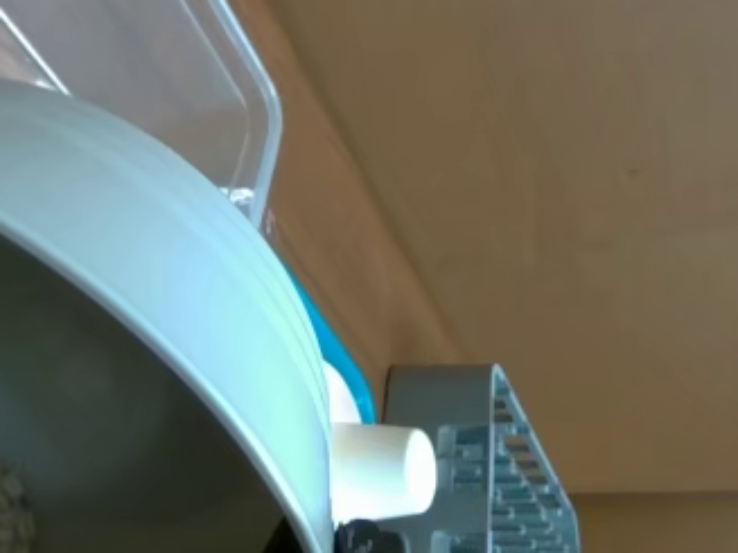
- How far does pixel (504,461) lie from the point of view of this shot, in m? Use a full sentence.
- The camera sees pixel (504,461) at a depth of 0.801 meters.
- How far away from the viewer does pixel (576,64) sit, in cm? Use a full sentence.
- Pixel (576,64) sits 61.1 centimeters from the camera.
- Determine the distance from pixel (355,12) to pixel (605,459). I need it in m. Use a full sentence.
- Pixel (355,12) and pixel (605,459) sit about 0.853 meters from each other.
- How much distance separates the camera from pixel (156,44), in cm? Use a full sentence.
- The depth of pixel (156,44) is 33.9 centimeters.
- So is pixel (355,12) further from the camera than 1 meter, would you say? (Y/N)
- N
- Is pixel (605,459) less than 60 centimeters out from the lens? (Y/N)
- N
